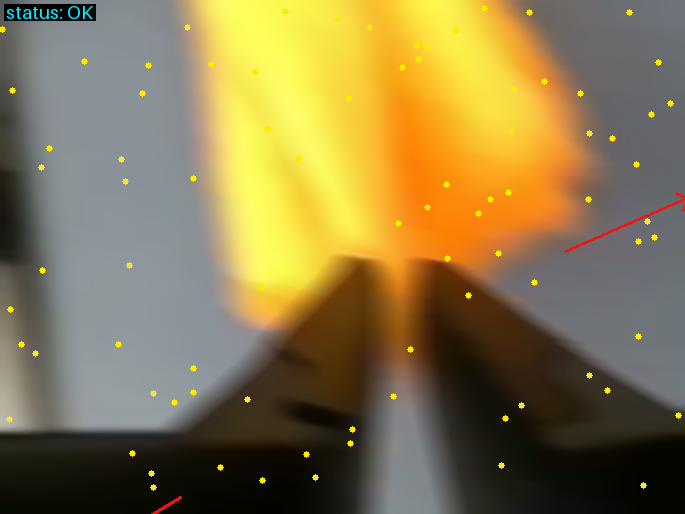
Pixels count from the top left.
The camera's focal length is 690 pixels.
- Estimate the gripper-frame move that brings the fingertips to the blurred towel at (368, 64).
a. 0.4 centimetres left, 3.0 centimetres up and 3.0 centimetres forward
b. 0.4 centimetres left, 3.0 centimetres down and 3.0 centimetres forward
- a
